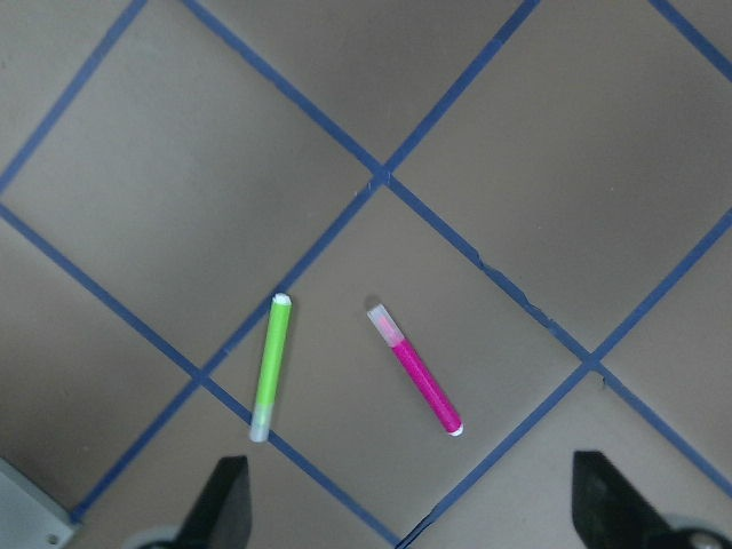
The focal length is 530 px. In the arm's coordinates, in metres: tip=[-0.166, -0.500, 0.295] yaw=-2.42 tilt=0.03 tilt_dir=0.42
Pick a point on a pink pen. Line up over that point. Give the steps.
Pink pen: pixel (436, 397)
Spot straight below the gripper: (393, 307)
Offset right in the picture ≈ 0.035 m
Offset up in the picture ≈ -0.077 m
Picture right, in the arm's axes = (cos(yaw), sin(yaw)) = (cos(-2.42), sin(-2.42)) = (-0.751, -0.661)
Picture up, in the arm's axes = (-sin(yaw), cos(yaw)) = (0.661, -0.751)
Move = offset right * picture right + offset up * picture up = 0.035 * (-0.751, -0.661) + (-0.077) * (0.661, -0.751) = (-0.077, 0.035) m
Goal = tip + move = (-0.166, -0.500) + (-0.077, 0.035) = (-0.243, -0.465) m
Distance to move = sqrt((-0.077)^2 + 0.035^2) = 0.085 m
Lined up to begin with (within 0.02 m)? 0.085 >= 0.02, so no
